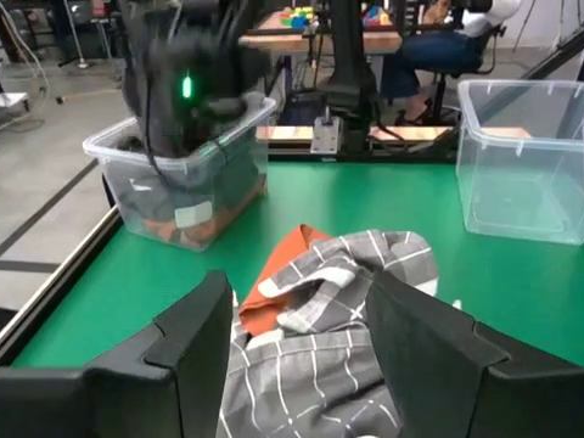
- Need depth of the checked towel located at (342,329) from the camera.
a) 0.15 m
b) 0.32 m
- b) 0.32 m
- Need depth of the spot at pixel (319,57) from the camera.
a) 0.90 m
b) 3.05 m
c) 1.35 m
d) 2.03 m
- d) 2.03 m
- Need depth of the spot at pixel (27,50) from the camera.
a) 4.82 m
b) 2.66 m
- a) 4.82 m
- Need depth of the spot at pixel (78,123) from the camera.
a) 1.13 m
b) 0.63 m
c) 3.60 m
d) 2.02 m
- c) 3.60 m
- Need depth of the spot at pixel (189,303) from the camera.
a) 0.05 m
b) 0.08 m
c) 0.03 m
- b) 0.08 m
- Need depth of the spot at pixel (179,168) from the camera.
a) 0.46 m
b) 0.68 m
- a) 0.46 m
